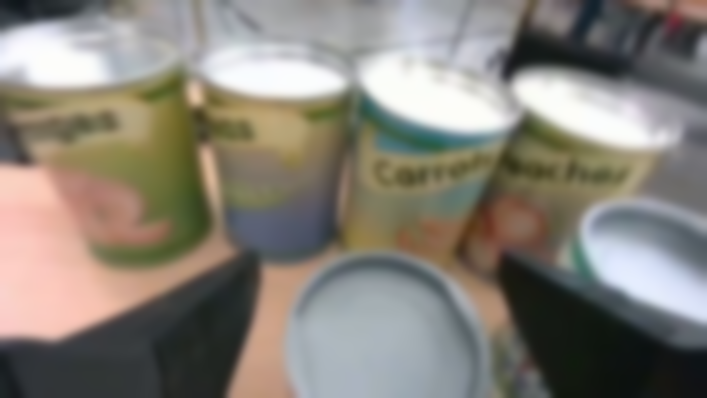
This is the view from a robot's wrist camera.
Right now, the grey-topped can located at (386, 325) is 0.023 m from the gripper tips.
